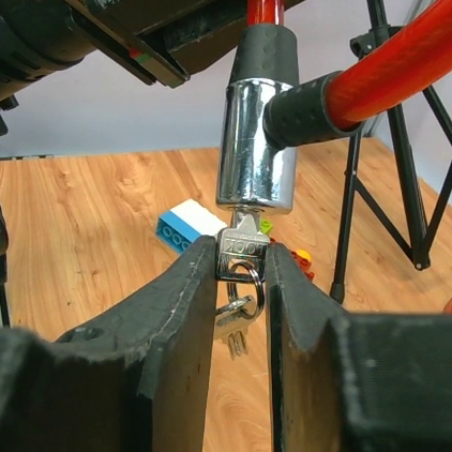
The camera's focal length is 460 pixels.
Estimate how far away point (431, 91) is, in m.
0.52
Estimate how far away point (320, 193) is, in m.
0.74
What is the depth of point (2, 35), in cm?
19.1
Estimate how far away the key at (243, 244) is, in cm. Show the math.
Actual span: about 1.9 cm
Opposite edges: (242, 282), (244, 216)
Span in pixels = sqrt((244 - 242)^2 + (282 - 216)^2) = 66 px
Distance from the camera = focal length * actual span / span in pixels = 460 * 1.9 / 66 = 13.2 cm
